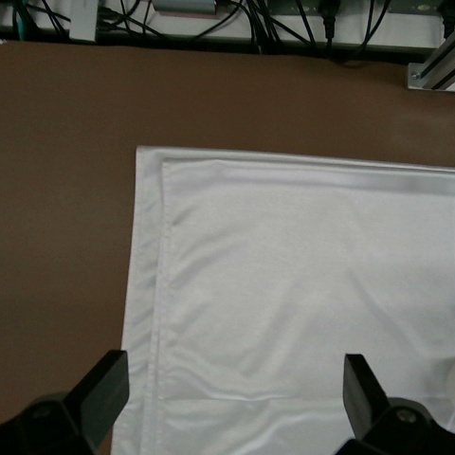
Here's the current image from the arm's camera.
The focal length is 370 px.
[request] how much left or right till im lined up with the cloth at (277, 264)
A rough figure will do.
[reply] Right: 4 centimetres
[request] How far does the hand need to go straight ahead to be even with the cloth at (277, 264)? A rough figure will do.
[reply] 38 centimetres
